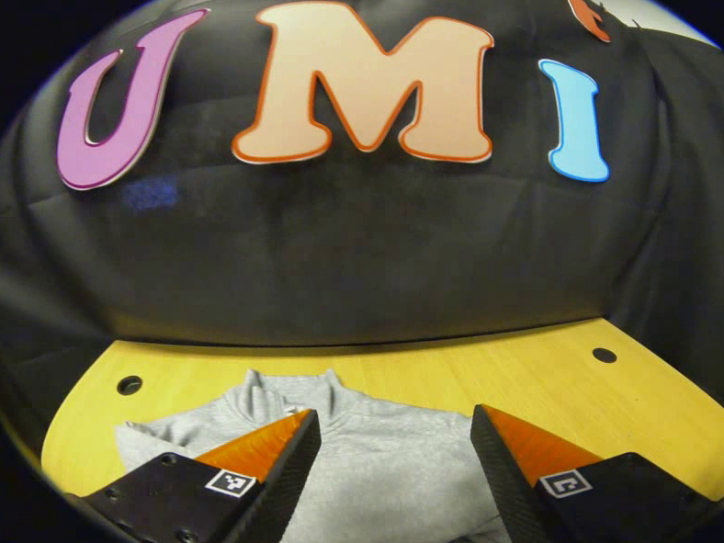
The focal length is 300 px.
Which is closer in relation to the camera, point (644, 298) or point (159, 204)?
point (159, 204)

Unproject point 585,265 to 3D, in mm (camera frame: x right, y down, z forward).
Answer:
(438, -20, 459)

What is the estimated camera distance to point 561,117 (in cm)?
37.5

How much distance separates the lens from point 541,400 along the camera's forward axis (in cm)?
33.9

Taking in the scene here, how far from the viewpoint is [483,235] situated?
42.2 centimetres

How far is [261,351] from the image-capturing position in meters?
0.457

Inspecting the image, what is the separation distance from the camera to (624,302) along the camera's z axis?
1.693 feet

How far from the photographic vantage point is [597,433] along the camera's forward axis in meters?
0.247

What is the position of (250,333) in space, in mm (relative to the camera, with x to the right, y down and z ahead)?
(-183, 109, 443)

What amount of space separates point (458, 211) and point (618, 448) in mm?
466

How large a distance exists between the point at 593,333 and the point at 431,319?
41.7 centimetres

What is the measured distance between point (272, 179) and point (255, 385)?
0.306 meters

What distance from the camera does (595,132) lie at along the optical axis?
38.4cm

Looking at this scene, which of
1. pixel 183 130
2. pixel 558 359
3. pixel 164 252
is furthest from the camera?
pixel 558 359

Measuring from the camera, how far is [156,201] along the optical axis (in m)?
0.333

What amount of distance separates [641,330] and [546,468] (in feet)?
2.689

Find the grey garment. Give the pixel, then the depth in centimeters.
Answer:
(381, 494), 20.3 centimeters

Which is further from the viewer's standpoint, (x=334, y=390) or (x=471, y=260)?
(x=471, y=260)
